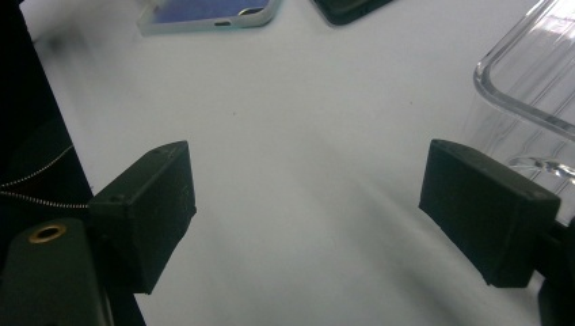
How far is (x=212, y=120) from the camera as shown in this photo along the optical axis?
0.207 metres

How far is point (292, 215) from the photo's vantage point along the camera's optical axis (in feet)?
0.516

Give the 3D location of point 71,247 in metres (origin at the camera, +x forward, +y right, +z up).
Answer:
(0.063, -0.046, -0.018)

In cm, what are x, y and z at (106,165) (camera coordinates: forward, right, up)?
(22.2, -13.7, -0.2)

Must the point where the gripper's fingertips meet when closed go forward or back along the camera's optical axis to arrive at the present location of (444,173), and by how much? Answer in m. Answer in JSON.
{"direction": "back", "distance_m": 0.027}

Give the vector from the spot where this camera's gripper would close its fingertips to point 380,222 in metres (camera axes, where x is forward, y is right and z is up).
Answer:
(0.029, 0.036, -0.022)

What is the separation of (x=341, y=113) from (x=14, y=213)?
0.264 meters

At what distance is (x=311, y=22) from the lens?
220 mm

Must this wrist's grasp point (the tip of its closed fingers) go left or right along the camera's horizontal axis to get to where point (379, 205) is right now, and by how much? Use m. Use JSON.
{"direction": "right", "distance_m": 0.036}

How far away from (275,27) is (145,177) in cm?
18.8

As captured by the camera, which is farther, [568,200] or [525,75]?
[525,75]

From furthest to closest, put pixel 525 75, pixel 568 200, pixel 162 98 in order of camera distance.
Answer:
pixel 162 98
pixel 525 75
pixel 568 200

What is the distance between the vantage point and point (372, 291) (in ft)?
0.425

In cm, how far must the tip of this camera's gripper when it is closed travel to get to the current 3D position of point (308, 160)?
5.7

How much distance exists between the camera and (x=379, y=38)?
192 millimetres

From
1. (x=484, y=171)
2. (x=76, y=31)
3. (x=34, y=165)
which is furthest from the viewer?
(x=76, y=31)

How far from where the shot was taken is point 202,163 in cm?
19.3

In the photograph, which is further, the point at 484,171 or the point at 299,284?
the point at 299,284

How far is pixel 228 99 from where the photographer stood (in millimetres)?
211

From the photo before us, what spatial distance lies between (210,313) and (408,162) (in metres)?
0.126

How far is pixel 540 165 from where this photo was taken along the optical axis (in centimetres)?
12.9

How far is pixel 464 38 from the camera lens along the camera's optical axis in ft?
0.563

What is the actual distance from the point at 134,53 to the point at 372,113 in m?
0.235

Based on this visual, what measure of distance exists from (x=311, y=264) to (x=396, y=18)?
0.166 m

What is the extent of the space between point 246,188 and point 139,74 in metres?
0.168

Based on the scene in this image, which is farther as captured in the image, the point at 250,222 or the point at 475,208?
the point at 250,222

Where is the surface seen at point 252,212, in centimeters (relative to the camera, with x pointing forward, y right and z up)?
(16.5, -1.9, -2.8)
